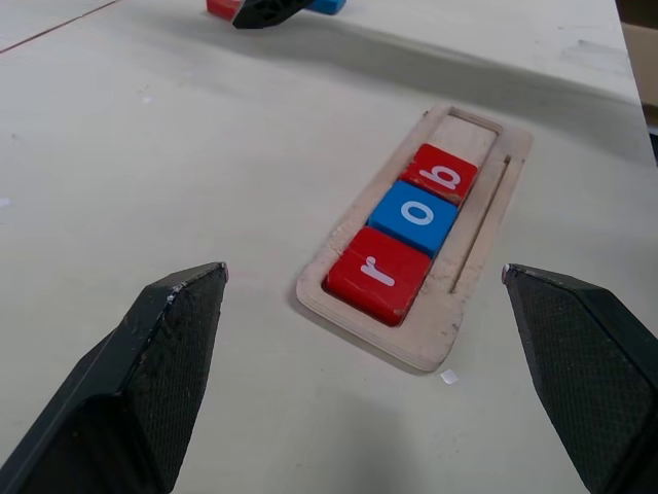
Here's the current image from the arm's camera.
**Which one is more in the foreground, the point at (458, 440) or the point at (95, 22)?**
the point at (458, 440)

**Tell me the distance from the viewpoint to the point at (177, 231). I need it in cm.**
about 16.9 centimetres

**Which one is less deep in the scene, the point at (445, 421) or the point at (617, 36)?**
the point at (445, 421)

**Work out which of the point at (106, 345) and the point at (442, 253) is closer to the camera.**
the point at (106, 345)

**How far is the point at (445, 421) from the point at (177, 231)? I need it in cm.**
about 12.5 centimetres

